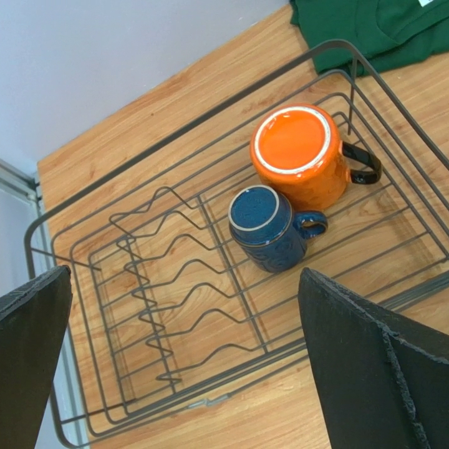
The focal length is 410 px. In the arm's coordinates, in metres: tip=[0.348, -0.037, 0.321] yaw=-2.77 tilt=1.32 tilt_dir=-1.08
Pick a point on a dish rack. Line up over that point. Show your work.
Dish rack: pixel (431, 281)
Spot straight below the gripper: (316, 360)
Error right in the picture ~ 0.114 m
Error up in the picture ~ 0.065 m
Picture right, in the arm's axes = (cos(yaw), sin(yaw)) = (cos(-2.77), sin(-2.77)) = (-0.932, -0.363)
Picture up, in the arm's axes = (-sin(yaw), cos(yaw)) = (0.363, -0.932)
Move = error right * picture right + error up * picture up = 0.114 * (-0.932, -0.363) + 0.065 * (0.363, -0.932) = (-0.083, -0.102) m
Goal = tip + move = (0.348, -0.037) + (-0.083, -0.102) = (0.265, -0.139) m
Distance to move = sqrt((-0.083)**2 + (-0.102)**2) = 0.132 m
Lined up to begin with (within 0.02 m)? 0.132 >= 0.02, so no
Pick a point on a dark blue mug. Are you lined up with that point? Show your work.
Dark blue mug: pixel (267, 225)
Spot straight below the gripper: (316, 360)
Error right in the picture ~ -0.013 m
Error up in the picture ~ 0.106 m
Picture right, in the arm's axes = (cos(yaw), sin(yaw)) = (cos(-2.77), sin(-2.77)) = (-0.932, -0.363)
Picture up, in the arm's axes = (-sin(yaw), cos(yaw)) = (0.363, -0.932)
Move = error right * picture right + error up * picture up = -0.013 * (-0.932, -0.363) + 0.106 * (0.363, -0.932) = (0.051, -0.094) m
Goal = tip + move = (0.348, -0.037) + (0.051, -0.094) = (0.399, -0.131) m
Distance to move = sqrt(0.051**2 + (-0.094)**2) = 0.107 m
Lined up (within 0.02 m)? 0.107 >= 0.02, so no
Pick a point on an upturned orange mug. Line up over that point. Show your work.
Upturned orange mug: pixel (299, 154)
Spot straight below the gripper: (316, 360)
Error right in the picture ~ 0.023 m (measured in the arm's xy plane; from this camera angle, the point appears left of the landing spot)
Error up in the picture ~ 0.168 m
Picture right, in the arm's axes = (cos(yaw), sin(yaw)) = (cos(-2.77), sin(-2.77)) = (-0.932, -0.363)
Picture up, in the arm's axes = (-sin(yaw), cos(yaw)) = (0.363, -0.932)
Move = error right * picture right + error up * picture up = 0.023 * (-0.932, -0.363) + 0.168 * (0.363, -0.932) = (0.040, -0.165) m
Goal = tip + move = (0.348, -0.037) + (0.040, -0.165) = (0.388, -0.202) m
Distance to move = sqrt(0.040**2 + (-0.165)**2) = 0.170 m
Lined up to begin with (within 0.02 m)? 0.170 >= 0.02, so no
